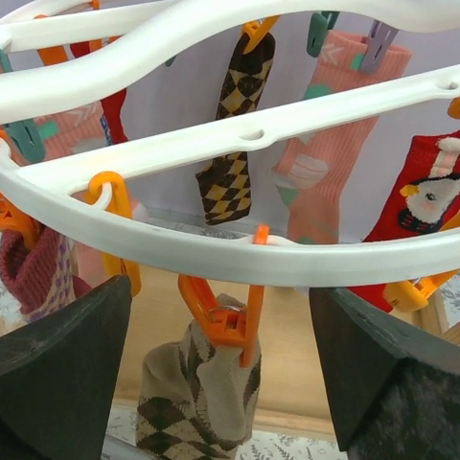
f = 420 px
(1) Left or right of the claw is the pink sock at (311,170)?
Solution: Right.
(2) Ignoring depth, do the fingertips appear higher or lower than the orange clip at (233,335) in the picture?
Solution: Higher.
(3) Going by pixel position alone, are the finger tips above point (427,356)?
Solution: Yes.
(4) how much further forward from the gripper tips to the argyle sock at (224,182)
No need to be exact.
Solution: 12 inches.
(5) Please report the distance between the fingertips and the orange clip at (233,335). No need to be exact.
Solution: 2 inches.
